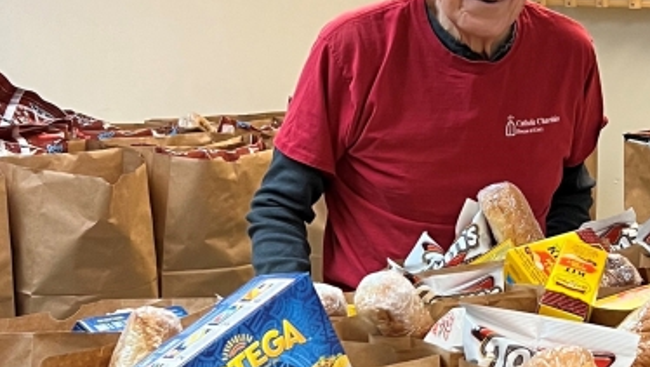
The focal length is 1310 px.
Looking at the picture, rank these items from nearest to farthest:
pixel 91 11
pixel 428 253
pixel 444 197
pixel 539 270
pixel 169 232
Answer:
pixel 539 270, pixel 428 253, pixel 444 197, pixel 169 232, pixel 91 11

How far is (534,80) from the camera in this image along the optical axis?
228 centimetres

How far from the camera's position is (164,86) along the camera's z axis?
438 cm

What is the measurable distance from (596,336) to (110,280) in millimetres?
1491

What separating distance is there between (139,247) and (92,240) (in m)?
0.11

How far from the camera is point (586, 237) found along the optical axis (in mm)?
1621

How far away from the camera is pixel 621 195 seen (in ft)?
15.8

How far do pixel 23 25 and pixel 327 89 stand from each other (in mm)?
2129

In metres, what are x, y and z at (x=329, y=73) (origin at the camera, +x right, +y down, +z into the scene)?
(0.01, -0.18, 2.19)

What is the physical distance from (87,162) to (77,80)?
1.56m

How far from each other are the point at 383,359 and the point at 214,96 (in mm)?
3230

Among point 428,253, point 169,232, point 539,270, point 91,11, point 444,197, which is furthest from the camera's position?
point 91,11

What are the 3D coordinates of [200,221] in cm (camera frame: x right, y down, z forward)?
(-25, 8, 273)

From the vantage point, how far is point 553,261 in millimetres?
1498

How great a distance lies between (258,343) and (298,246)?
1040 millimetres

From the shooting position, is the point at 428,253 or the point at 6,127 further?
the point at 6,127

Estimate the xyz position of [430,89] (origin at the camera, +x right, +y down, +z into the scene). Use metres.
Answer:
(0.18, -0.16, 2.21)

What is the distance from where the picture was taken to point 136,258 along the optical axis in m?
2.57

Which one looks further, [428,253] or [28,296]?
[28,296]

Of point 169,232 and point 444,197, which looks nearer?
point 444,197

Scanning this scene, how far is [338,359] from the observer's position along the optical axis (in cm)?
119

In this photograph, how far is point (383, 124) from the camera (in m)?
2.20

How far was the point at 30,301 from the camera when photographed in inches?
99.0
